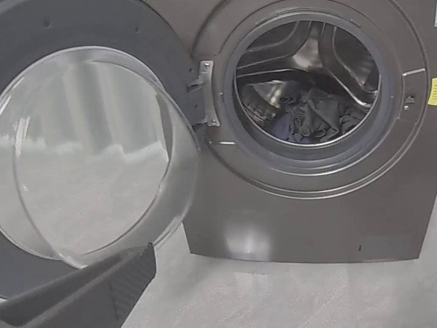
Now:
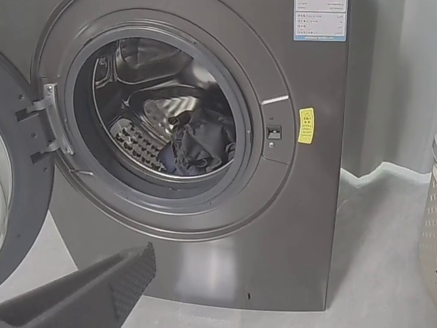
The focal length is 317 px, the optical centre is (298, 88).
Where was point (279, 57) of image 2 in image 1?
[422, 39]
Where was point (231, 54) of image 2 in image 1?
[384, 35]
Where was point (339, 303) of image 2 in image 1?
[426, 253]
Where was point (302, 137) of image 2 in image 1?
[431, 101]
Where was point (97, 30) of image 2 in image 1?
[269, 14]
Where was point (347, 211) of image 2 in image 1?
hidden
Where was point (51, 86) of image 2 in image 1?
[208, 63]
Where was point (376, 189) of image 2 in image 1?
hidden
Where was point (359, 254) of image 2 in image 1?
[431, 215]
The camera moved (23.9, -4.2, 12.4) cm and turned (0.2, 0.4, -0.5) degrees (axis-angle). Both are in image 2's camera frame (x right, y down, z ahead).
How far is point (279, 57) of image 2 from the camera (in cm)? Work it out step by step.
Same point in image 1: (422, 39)
Lens distortion: too large to triangulate
Depth by eye ≈ 41.0 cm
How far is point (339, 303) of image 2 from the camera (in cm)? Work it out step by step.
Same point in image 1: (426, 253)
Lens distortion: too large to triangulate
Depth by eye ≈ 63.6 cm
